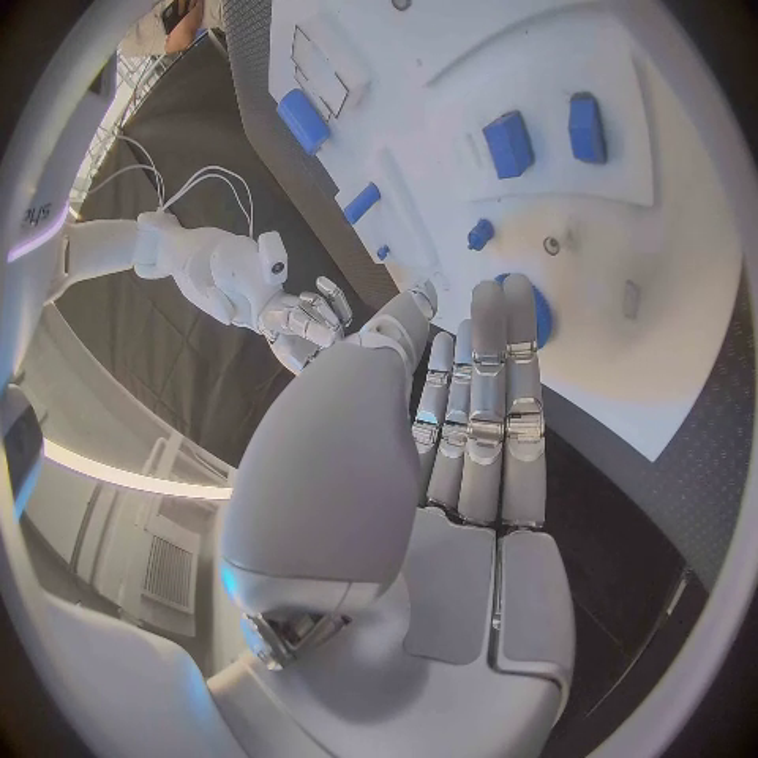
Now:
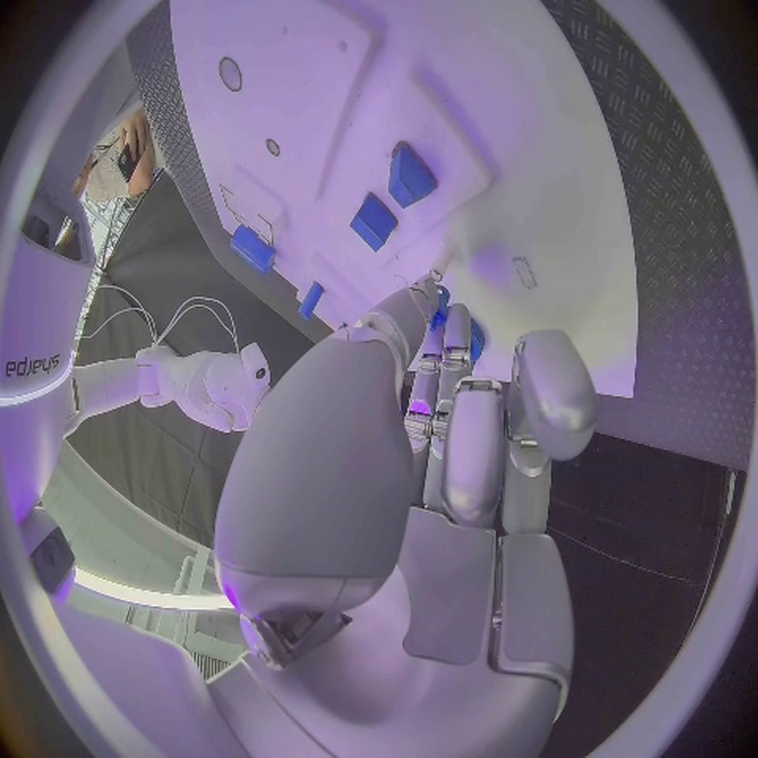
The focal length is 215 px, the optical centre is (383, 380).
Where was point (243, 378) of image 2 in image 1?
[257, 268]
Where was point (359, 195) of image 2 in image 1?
[499, 106]
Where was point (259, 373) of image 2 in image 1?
[276, 267]
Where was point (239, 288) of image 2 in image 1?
[262, 174]
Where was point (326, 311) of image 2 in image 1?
[368, 224]
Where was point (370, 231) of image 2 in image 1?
[510, 153]
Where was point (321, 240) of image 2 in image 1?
[404, 137]
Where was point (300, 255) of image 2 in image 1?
[365, 146]
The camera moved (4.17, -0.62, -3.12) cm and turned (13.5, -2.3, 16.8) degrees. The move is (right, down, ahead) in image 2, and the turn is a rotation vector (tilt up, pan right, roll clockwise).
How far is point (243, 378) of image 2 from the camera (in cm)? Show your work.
Match in image 1: (257, 268)
Lens distortion: too large to triangulate
Depth ≈ 28.9 cm
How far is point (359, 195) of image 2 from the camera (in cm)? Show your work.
Match in image 1: (499, 106)
Lens distortion: too large to triangulate
Depth ≈ 11.5 cm
